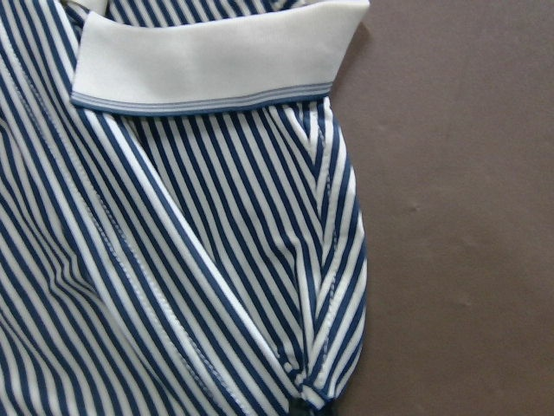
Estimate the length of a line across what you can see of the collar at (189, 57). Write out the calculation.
Real size ≈ 12.1 cm
Opposite edges: (78, 57), (342, 57)
Apparent size = 342 − 78 = 264 px
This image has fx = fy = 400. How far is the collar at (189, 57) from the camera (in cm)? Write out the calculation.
Depth = focal length × real size ÷ apparent size = 400 × 12.1 ÷ 264 = 18.3 cm
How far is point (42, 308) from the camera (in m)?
0.179
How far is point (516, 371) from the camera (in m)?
0.148
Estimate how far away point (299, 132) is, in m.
0.168
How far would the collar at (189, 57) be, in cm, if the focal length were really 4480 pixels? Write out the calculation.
Depth = focal length × real size ÷ apparent size = 4480 × 12.1 ÷ 264 = 205.3 cm
